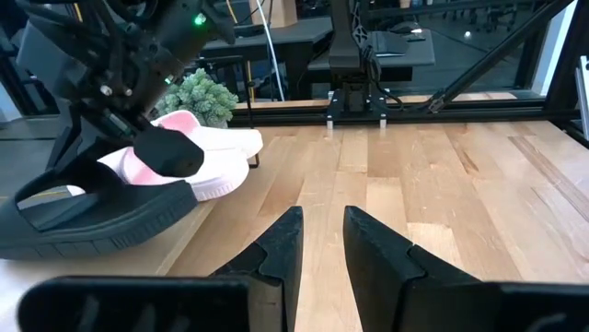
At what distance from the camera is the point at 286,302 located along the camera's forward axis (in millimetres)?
63

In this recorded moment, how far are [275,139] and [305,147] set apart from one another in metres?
0.076

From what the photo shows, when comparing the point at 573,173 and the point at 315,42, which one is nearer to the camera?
the point at 573,173

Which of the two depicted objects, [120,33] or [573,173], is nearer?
[120,33]

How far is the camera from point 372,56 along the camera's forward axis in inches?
22.46

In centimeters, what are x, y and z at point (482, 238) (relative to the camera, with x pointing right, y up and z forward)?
(20.2, -7.5, 32.2)

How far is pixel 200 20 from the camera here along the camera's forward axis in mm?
265

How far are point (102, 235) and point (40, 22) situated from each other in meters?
0.169

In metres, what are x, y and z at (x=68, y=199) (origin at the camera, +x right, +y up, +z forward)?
(-0.235, -0.031, 0.303)

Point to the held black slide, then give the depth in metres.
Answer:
[92,217], 0.275 metres

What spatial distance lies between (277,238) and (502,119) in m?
0.648

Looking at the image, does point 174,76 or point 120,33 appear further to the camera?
point 174,76

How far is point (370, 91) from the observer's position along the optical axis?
0.629 m

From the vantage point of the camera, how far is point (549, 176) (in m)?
0.407

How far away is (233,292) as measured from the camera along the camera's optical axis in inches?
1.36

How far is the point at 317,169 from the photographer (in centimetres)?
48.6

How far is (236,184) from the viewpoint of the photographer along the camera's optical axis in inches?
14.26

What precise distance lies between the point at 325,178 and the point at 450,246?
0.653 ft
